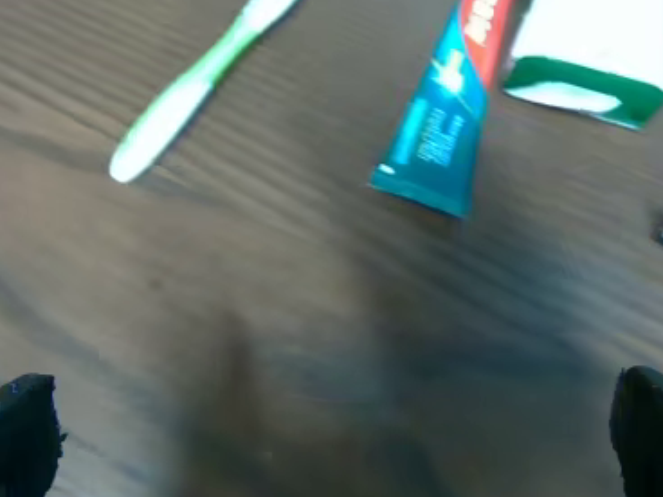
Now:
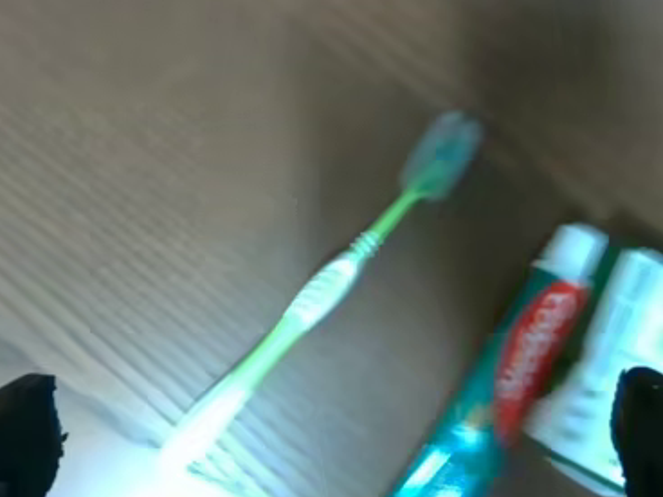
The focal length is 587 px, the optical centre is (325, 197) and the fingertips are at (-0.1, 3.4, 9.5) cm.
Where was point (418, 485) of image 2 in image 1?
[409, 140]
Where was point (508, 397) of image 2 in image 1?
[480, 40]
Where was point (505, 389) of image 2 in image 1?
[475, 33]
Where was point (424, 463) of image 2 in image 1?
[411, 117]
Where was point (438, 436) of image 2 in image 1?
[421, 88]
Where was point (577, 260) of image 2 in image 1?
out of view
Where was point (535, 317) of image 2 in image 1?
out of view
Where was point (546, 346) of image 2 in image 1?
out of view
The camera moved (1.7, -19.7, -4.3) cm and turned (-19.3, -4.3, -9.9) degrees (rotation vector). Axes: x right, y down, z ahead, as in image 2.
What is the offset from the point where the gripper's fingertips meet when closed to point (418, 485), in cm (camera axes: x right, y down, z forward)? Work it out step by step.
Match in image 1: (409, 140)
Lens distortion: small
Corrected for the turn = (409, 140) rotated by (19.3, 4.3, 9.9) degrees = (493, -54)
Disparity in y = -54 - 485 = -539 px
Pixels from centre = -54 - 197 = -251 px
Depth = (focal length · move down - pixels from centre · move ahead) / disparity = (587 · (-19.7) - (-251) · (-4.3)) / (-539) = (-11563.9 - 1079.3) / (-539) = -12643.2 / (-539) = 23.5 cm
Right of the camera = (x - centre x) · depth / focal length = (418 - 325) · 23.5 / 587 = 3.7 cm
Down from the camera = (y - centre y) · depth / focal length = (485 - 197) · 23.5 / 587 = 11.5 cm
From the fingertips = (right, down, depth) - fingertips = (3.7, 11.5, 23.5) - (-0.1, 3.4, 9.5) = (3.8, 8.1, 14.0) cm
Between the fingers? no
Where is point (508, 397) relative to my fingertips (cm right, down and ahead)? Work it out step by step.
Match in image 1: (480, 40)
Lens distortion: small
Corrected for the turn = (480, 40) rotated by (19.3, 4.3, 9.9) degrees = (607, -168)
Disparity in y = -168 - 397 = -565 px
Pixels from centre = -168 - 197 = -365 px
Depth = (focal length · move down - pixels from centre · move ahead) / disparity = (587 · (-19.7) - (-365) · (-4.3)) / (-565) = (-11563.9 - 1569.5) / (-565) = -13133.4 / (-565) = 23.2 cm
Right of the camera = (x - centre x) · depth / focal length = (508 - 325) · 23.2 / 587 = 7.2 cm
Down from the camera = (y - centre y) · depth / focal length = (397 - 197) · 23.2 / 587 = 7.9 cm
From the fingertips = (right, down, depth) - fingertips = (7.2, 7.9, 23.2) - (-0.1, 3.4, 9.5) = (7.3, 4.5, 13.7) cm
Between the fingers? no
